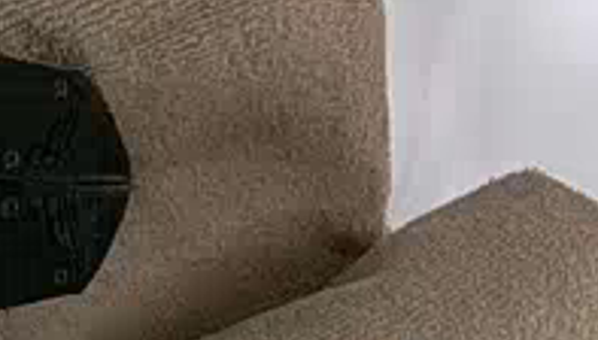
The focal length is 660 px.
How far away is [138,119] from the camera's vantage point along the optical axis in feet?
0.65

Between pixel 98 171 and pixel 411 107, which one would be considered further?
pixel 411 107

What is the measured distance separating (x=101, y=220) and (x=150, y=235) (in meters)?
0.04

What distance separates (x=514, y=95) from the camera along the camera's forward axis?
353mm

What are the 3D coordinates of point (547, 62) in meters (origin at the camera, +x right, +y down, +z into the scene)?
(0.140, -0.061, 0.361)

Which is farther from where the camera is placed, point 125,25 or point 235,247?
point 235,247

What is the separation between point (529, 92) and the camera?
1.192ft

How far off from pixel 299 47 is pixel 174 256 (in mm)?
82

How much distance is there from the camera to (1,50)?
0.17 m

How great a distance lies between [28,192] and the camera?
160 millimetres

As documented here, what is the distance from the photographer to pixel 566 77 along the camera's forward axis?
38.4 cm

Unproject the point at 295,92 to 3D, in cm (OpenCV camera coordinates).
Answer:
(-0.1, -2.6, 22.7)

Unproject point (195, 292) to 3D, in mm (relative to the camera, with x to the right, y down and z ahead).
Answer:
(-36, 43, 234)

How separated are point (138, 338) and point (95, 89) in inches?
3.63

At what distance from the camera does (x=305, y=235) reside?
0.26 m

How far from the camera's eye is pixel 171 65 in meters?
0.20

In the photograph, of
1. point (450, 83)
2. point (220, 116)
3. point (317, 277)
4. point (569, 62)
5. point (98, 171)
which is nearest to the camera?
point (98, 171)

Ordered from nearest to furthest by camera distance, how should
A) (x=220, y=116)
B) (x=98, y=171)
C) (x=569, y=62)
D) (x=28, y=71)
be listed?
(x=28, y=71) < (x=98, y=171) < (x=220, y=116) < (x=569, y=62)

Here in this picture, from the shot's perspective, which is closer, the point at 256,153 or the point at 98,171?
the point at 98,171

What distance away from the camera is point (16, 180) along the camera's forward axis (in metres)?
0.16

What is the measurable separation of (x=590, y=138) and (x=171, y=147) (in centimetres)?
34.0

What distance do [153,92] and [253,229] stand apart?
0.220ft

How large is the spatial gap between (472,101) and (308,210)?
0.12 m
